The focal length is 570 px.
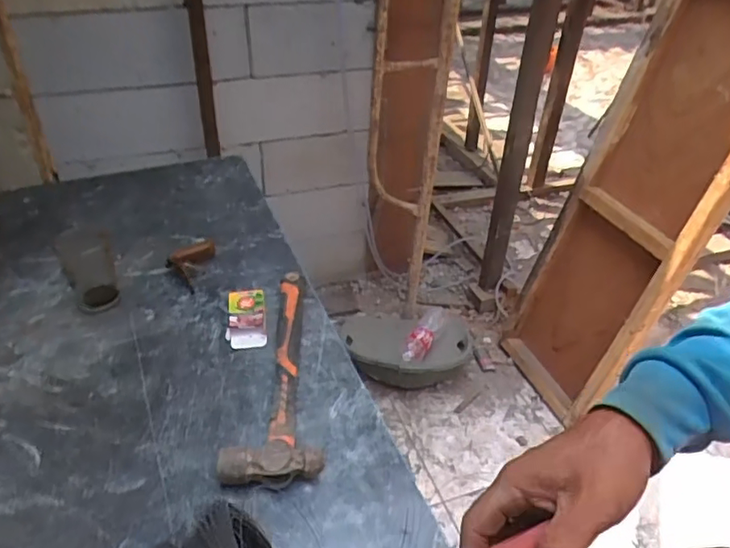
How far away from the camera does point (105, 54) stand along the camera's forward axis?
1424 millimetres

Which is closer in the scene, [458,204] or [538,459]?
[538,459]

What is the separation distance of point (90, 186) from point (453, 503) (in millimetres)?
1140

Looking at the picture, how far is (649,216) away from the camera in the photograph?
145.8 centimetres

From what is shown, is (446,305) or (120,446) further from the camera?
(446,305)

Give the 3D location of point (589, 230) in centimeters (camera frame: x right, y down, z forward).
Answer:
(61.1, -11.7, 156.4)

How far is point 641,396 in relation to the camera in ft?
1.186

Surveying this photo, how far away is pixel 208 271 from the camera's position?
3.064 feet

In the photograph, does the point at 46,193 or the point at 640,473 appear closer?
the point at 640,473

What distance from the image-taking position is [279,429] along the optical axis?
2.205 ft

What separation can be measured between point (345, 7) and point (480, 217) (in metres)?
1.359

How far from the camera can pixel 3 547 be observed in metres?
0.583

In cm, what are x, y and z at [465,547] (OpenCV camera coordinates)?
(6.2, 16.8, 35.2)

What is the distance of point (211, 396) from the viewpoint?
0.746m

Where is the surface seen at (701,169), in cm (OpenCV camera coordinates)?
(82.0, -25.4, 140.0)

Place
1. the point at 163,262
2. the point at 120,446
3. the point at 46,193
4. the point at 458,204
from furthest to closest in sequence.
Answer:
the point at 458,204 → the point at 46,193 → the point at 163,262 → the point at 120,446

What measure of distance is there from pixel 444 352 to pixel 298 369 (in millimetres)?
1111

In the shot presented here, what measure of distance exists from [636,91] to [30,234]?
1424 millimetres

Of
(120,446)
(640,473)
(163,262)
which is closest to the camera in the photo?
(640,473)

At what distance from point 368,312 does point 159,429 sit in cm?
133.9

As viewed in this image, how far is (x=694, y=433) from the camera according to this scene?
1.177 feet

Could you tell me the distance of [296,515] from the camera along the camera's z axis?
2.036 ft

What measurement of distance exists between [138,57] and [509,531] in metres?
1.435
